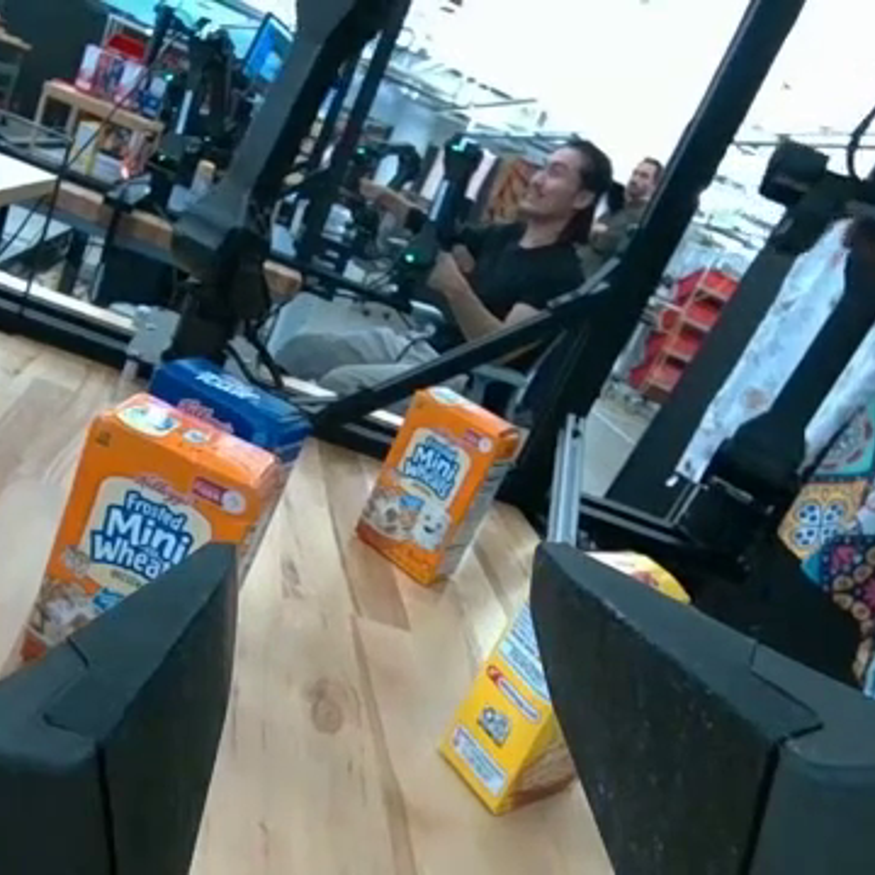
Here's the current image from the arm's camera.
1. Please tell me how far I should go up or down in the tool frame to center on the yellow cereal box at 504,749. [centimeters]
Down by 20.7 centimeters
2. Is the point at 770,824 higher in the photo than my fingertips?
No
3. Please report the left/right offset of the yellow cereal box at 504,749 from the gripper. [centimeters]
Right by 7.5 centimeters
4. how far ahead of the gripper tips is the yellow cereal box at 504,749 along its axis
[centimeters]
20.4 centimeters
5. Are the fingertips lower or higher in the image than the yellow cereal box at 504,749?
Higher
